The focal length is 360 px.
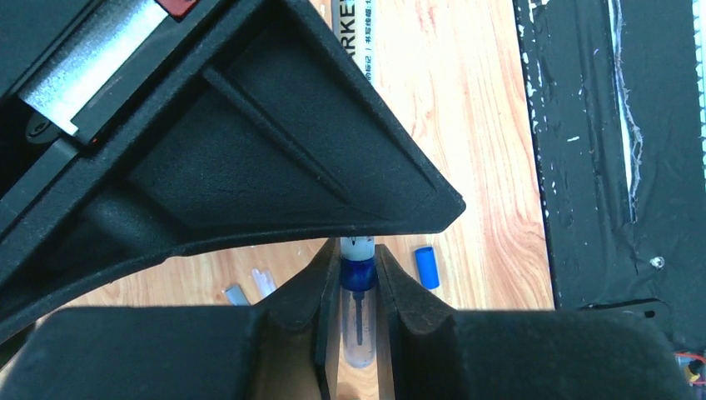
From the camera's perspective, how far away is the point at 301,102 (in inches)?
3.44

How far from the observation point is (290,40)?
0.270ft

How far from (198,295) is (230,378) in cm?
31.6

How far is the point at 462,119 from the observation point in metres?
0.276

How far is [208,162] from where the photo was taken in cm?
8.6

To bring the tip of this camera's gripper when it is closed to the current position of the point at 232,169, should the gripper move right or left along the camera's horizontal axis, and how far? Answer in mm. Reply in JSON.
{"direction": "left", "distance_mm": 30}

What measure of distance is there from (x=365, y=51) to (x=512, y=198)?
8.85 inches

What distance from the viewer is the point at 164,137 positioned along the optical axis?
8.1 centimetres

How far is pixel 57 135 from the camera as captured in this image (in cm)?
6.8

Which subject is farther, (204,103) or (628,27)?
(628,27)

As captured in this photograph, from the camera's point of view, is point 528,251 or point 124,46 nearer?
point 124,46

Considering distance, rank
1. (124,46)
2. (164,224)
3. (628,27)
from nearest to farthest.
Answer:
1. (124,46)
2. (164,224)
3. (628,27)

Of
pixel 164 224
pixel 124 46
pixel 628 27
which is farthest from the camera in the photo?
pixel 628 27

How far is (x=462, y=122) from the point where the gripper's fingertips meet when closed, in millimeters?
171

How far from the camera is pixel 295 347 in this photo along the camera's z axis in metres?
0.047

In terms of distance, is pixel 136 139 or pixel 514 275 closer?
pixel 136 139

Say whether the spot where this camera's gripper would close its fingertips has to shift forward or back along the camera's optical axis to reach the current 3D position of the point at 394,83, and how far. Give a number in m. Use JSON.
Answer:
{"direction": "forward", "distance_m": 0.126}

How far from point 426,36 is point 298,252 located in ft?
0.647

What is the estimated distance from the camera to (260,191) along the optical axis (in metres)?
0.092

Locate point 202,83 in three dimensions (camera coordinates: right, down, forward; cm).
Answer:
(-3.3, -2.5, 7.5)

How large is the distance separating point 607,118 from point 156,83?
305 mm

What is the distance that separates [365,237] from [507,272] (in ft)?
0.726

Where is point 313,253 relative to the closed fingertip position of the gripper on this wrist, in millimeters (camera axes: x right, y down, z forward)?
(-38, 23, 152)

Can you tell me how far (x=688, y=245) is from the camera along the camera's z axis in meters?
0.277

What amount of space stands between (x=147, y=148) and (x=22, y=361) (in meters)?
0.057

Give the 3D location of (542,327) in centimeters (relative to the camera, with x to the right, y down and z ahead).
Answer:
(1.7, 1.2, 3.3)

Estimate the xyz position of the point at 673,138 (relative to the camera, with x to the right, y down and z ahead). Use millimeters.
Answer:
(235, -49, 265)
